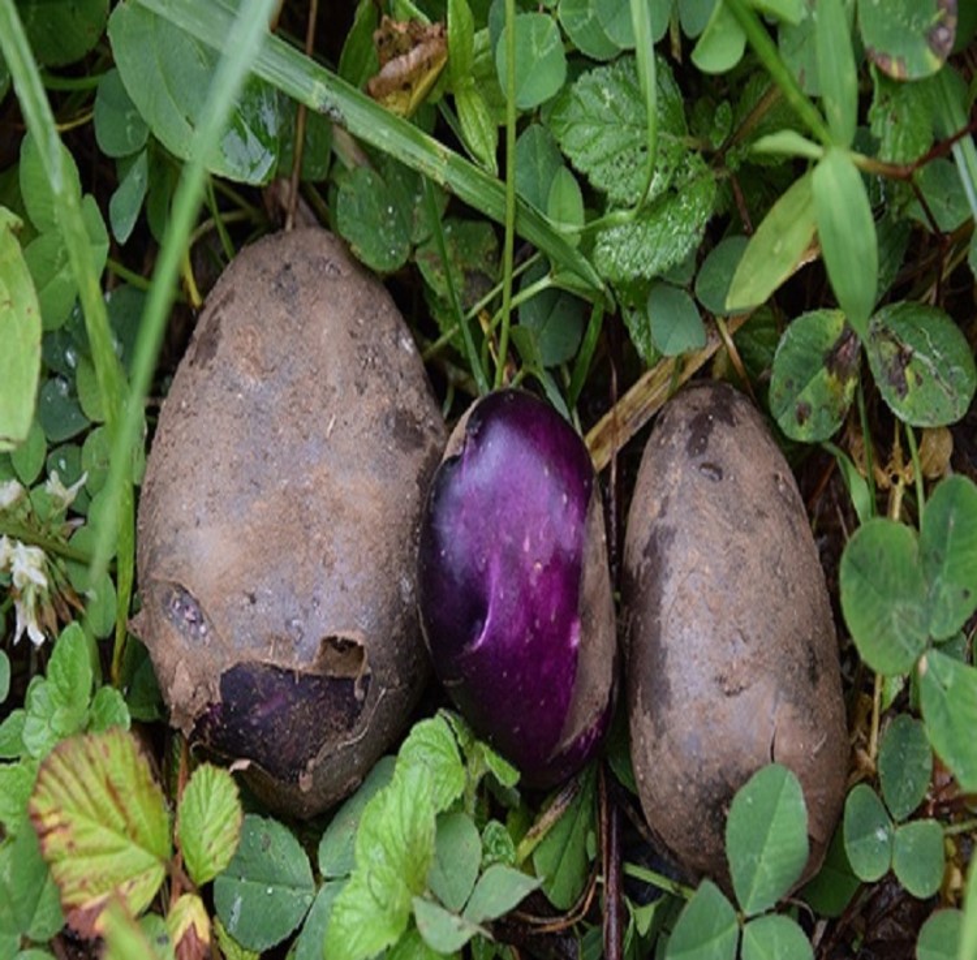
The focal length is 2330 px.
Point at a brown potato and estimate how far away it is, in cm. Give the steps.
Position in the image: (292, 521)
Opposite edges: (282, 808), (297, 235)
Size in pixels = sqrt((297 - 282)^2 + (808 - 235)^2) = 573 px
True size ≈ 8.6 cm
Depth = focal length * true size / size in pixels = 2330 * 8.6 / 573 = 35.0 cm
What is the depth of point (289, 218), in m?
0.377
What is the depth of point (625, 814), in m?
0.369
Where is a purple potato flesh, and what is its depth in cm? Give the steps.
Position in the image: (520, 585)
Opposite edges: (500, 394), (543, 784)
Size in pixels = sqrt((543 - 500)^2 + (784 - 394)^2) = 392 px
True size ≈ 5.8 cm
Depth = focal length * true size / size in pixels = 2330 * 5.8 / 392 = 34.5 cm
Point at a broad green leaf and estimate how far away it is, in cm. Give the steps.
Position in the image: (102, 825)
Opposite edges: (91, 736), (99, 929)
Size in pixels = sqrt((99 - 91)^2 + (929 - 736)^2) = 193 px
True size ≈ 2.8 cm
Depth = focal length * true size / size in pixels = 2330 * 2.8 / 193 = 33.8 cm
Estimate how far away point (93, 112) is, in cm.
38.0
